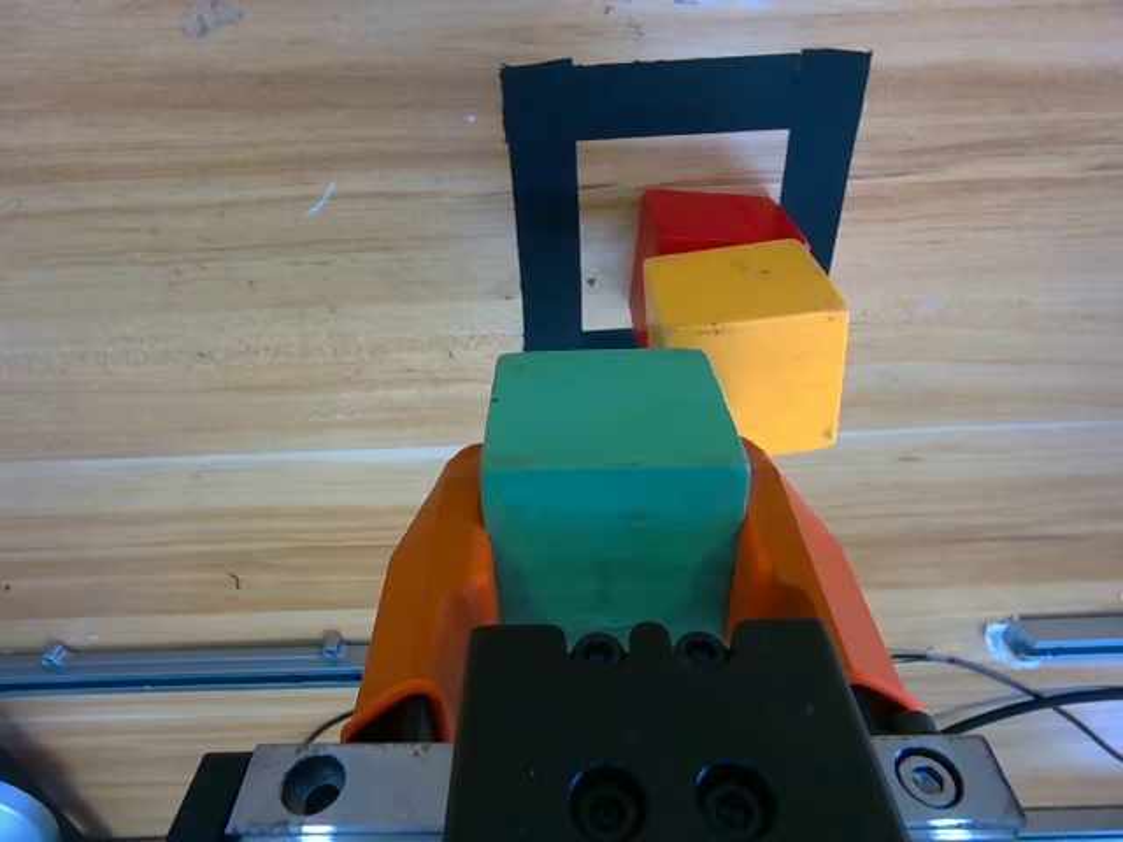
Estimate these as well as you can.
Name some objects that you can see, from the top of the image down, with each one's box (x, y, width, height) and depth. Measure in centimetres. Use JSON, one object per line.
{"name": "black tape square", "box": [500, 49, 370, 302], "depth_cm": 19.5}
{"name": "red cube", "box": [630, 189, 177, 158], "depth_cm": 18.8}
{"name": "yellow cube", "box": [644, 240, 205, 214], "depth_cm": 14.8}
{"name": "metal rail", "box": [1002, 614, 121, 47], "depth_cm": 32.1}
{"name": "metal rail", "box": [0, 632, 368, 64], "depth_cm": 32.4}

